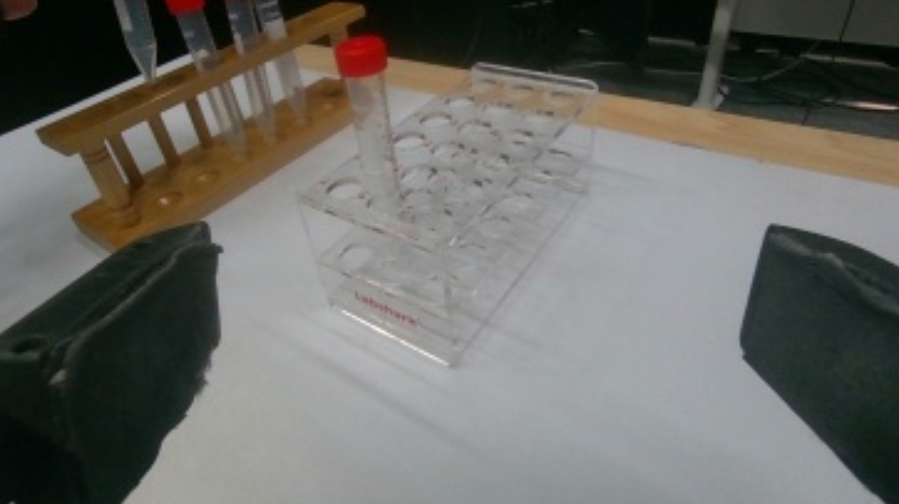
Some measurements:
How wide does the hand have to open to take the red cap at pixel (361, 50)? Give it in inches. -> around 0.8 inches
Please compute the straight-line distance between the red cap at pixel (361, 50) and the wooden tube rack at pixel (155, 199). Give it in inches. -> around 8.5 inches
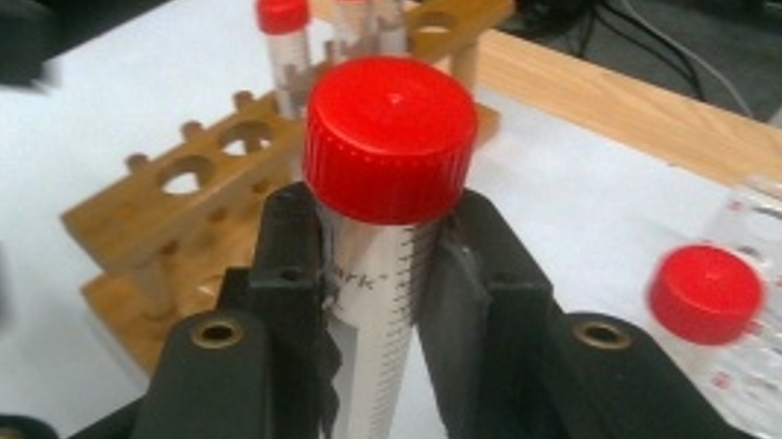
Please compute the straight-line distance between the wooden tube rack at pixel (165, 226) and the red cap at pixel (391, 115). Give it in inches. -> around 6.9 inches
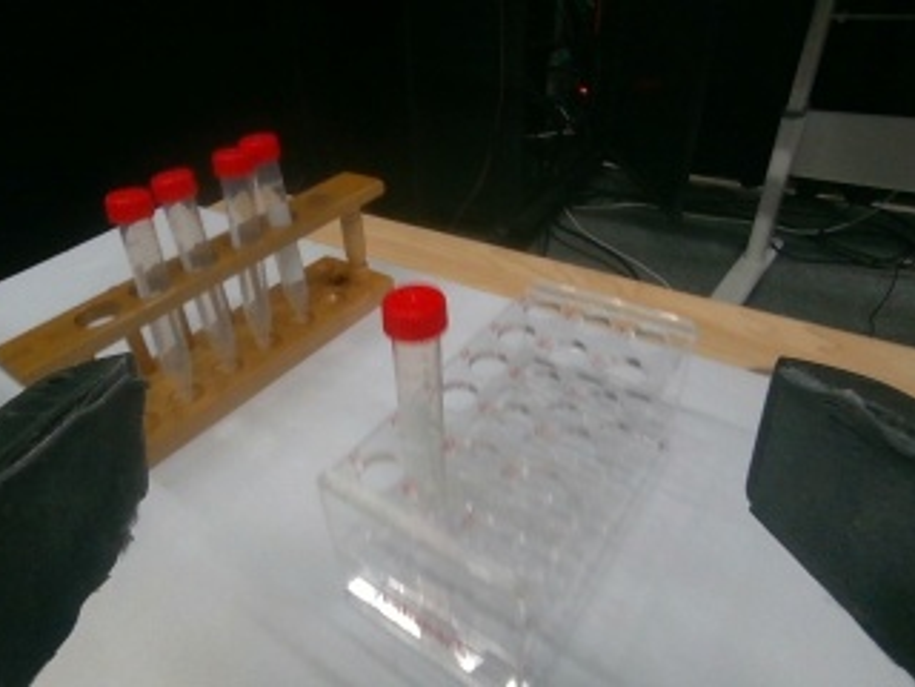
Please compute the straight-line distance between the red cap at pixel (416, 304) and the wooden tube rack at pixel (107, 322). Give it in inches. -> around 7.1 inches
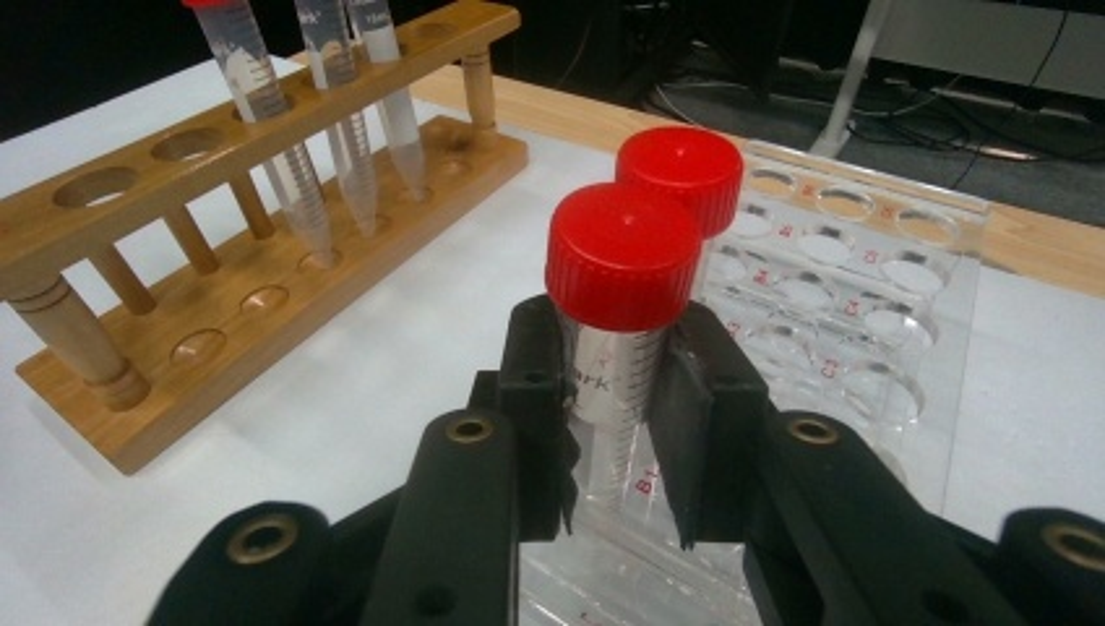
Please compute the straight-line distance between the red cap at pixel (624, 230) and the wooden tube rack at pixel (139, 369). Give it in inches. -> around 8.6 inches
